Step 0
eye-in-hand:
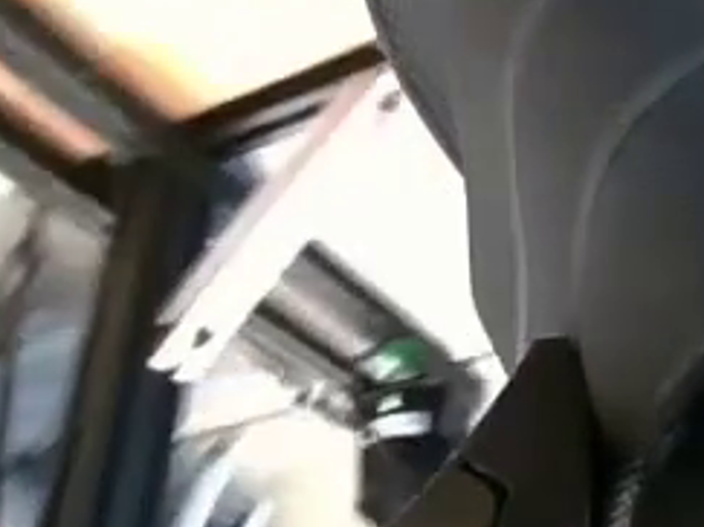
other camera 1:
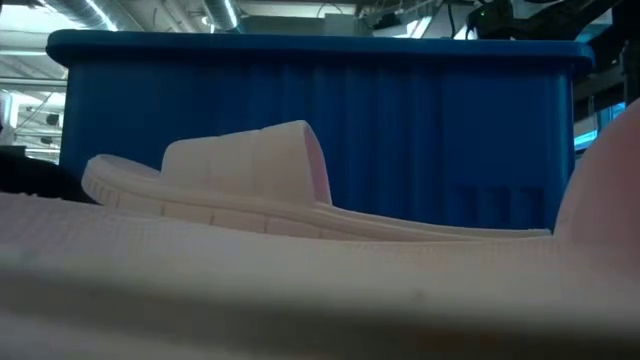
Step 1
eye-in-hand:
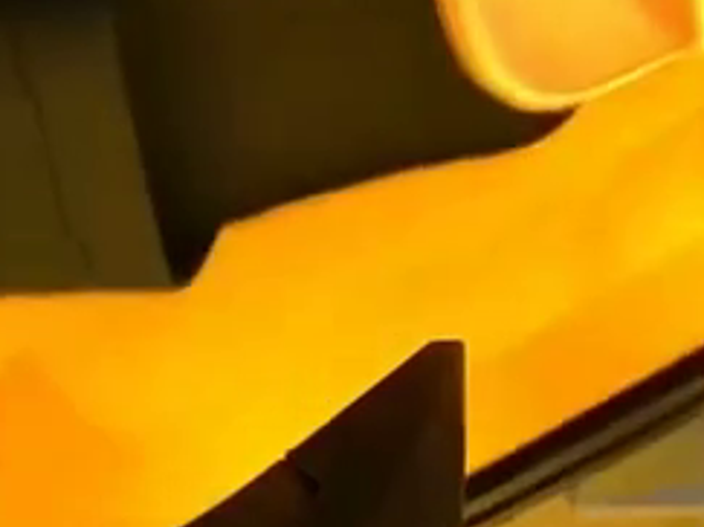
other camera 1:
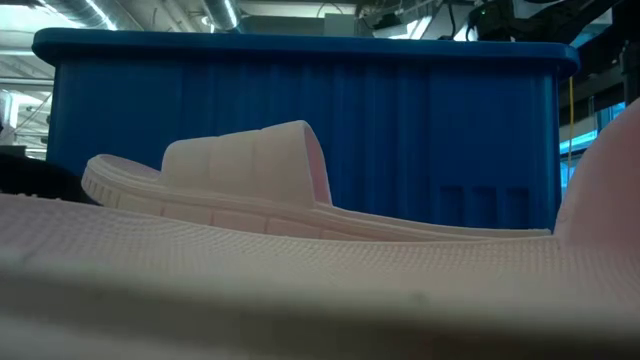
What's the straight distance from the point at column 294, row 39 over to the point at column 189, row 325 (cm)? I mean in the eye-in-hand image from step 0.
11.9
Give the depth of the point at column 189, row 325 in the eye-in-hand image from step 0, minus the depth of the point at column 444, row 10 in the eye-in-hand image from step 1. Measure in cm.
11.5
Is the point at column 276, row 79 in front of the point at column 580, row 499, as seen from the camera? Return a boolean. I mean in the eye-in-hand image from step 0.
false
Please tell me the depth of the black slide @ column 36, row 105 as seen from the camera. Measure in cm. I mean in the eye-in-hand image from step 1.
23.2
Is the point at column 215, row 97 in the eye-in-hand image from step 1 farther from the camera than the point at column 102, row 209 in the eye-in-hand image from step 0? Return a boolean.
false
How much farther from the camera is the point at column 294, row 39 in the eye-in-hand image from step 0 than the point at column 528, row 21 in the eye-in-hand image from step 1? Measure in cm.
13.1
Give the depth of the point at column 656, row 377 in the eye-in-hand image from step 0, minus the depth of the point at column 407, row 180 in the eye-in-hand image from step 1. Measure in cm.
-22.8
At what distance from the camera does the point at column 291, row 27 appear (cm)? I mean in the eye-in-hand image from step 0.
37.1
